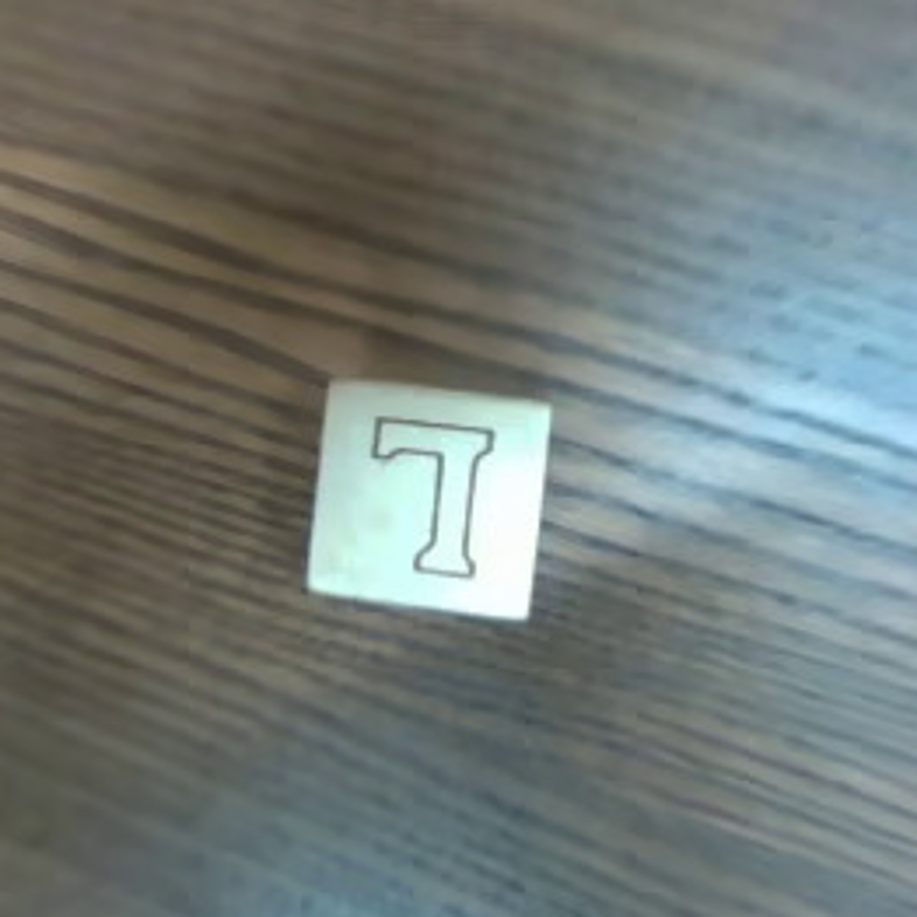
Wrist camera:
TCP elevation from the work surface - 8.8 centimeters
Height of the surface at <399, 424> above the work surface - 3.1 centimeters
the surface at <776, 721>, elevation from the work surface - 0.0 centimeters
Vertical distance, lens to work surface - 18.2 centimeters
